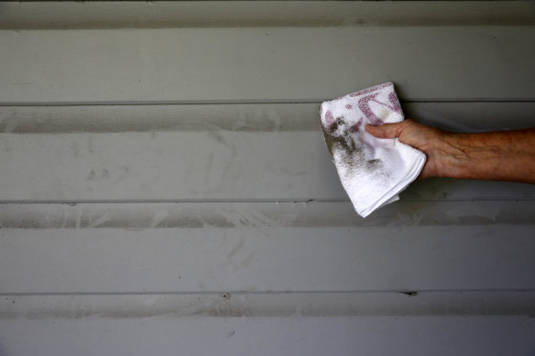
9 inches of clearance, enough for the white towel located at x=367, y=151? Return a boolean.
True
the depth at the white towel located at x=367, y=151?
Around 29.9 inches.
